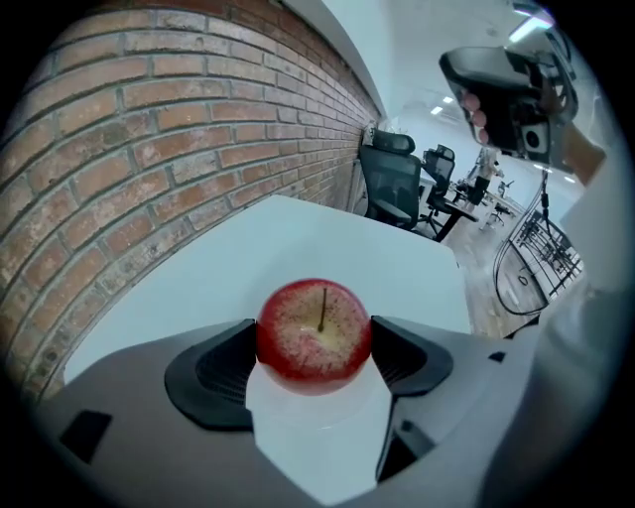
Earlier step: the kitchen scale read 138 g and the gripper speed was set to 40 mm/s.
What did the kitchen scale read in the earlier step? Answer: The kitchen scale read 138 g.
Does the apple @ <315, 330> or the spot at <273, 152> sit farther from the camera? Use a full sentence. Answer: For the apple @ <315, 330> versus the spot at <273, 152>, the deeper object is the spot at <273, 152>.
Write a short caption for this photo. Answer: Gripper holding a red apple above a white table
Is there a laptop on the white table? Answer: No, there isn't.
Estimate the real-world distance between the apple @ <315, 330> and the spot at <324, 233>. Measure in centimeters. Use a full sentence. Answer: The straight-line distance between the apple @ <315, 330> and the spot at <324, 233> is 28.8 centimetres.
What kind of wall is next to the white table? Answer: A brick wall
